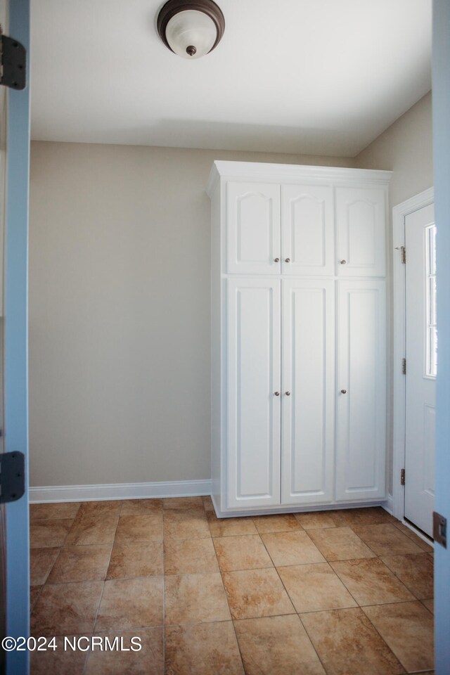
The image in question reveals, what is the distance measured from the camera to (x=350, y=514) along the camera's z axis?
290 cm

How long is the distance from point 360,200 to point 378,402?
1.44 m

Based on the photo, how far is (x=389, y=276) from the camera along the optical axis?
291 cm

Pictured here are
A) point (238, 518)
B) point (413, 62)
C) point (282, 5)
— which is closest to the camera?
point (282, 5)

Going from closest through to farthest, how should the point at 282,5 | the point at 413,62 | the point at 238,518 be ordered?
the point at 282,5, the point at 413,62, the point at 238,518

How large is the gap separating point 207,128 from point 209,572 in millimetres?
2839

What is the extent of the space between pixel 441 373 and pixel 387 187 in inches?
94.6

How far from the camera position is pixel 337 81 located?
7.75ft

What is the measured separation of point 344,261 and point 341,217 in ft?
1.03

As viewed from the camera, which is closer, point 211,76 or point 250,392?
point 211,76

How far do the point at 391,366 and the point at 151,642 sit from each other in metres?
2.21

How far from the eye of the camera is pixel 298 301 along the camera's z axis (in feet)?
9.17

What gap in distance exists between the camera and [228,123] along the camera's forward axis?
111 inches

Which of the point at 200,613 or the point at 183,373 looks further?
the point at 183,373

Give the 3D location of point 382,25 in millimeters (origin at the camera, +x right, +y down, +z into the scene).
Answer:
(739, -1467, 1915)

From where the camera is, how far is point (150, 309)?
10.3 feet

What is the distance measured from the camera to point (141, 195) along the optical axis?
3.13m

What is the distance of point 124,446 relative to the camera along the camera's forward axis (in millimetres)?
3143

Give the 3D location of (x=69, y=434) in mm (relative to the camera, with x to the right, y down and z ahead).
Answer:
(-1182, 739, 3088)

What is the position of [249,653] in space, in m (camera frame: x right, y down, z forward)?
(0.10, 1.27, 1.64)

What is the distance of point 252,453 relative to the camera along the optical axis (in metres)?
2.77

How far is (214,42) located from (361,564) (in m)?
2.81

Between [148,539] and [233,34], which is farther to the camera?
[148,539]
